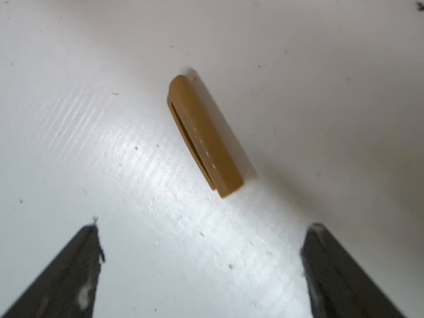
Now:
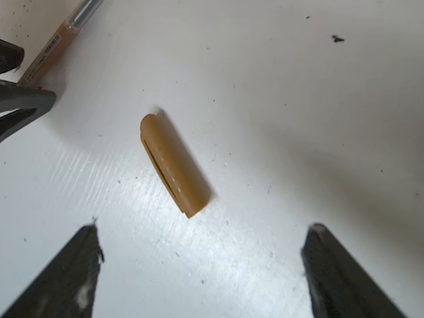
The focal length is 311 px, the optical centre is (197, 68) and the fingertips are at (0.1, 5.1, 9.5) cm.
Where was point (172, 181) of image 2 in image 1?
[205, 155]
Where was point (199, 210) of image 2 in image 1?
[233, 190]
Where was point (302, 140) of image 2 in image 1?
[365, 122]
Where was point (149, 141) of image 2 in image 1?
[178, 107]
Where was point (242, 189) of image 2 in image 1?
[286, 169]
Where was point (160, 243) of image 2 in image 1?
[182, 220]
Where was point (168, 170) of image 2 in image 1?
[200, 143]
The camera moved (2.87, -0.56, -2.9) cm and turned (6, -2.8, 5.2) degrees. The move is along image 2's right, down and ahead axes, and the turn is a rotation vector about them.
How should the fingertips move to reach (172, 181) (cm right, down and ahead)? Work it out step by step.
In image 1: (205, 155)
Lens distortion: small
Without the rotation = (205, 155) rotated by (-6, 2.8, -5.2) degrees = (230, 190)
Shift in x = 230 - 172 = 58 px
Pixels from centre = 230 - 197 = 33 px
Depth = (focal length * move right - pixels from centre * move ahead) / shift = (311 * 2.87 - 33 * (-2.9)) / 58 = (892.57 - (-95.7)) / 58 = 988.27 / 58 = 17.0 cm
Right of the camera: about -1.4 cm
Down from the camera: about 5.8 cm
From the fingertips = (right, down, depth) - fingertips = (-1.4, 5.8, 17.0) - (0.1, 5.1, 9.5) = (-1.5, 0.7, 7.5) cm
Is that point where the fingertips would close? no
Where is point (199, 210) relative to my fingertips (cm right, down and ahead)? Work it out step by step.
In image 1: (233, 190)
Lens distortion: small
Without the rotation = (233, 190) rotated by (-6, 2.8, -5.2) degrees = (264, 226)
Shift in x = 264 - 199 = 65 px
Pixels from centre = 264 - 197 = 67 px
Depth = (focal length * move right - pixels from centre * move ahead) / shift = (311 * 2.87 - 67 * (-2.9)) / 65 = (892.57 - (-194.3)) / 65 = 1086.87 / 65 = 16.7 cm
Right of the camera: about 0.1 cm
Down from the camera: about 7.2 cm
From the fingertips = (right, down, depth) - fingertips = (0.1, 7.2, 16.7) - (0.1, 5.1, 9.5) = (0.0, 2.1, 7.2) cm
Is that point where the fingertips would close? no
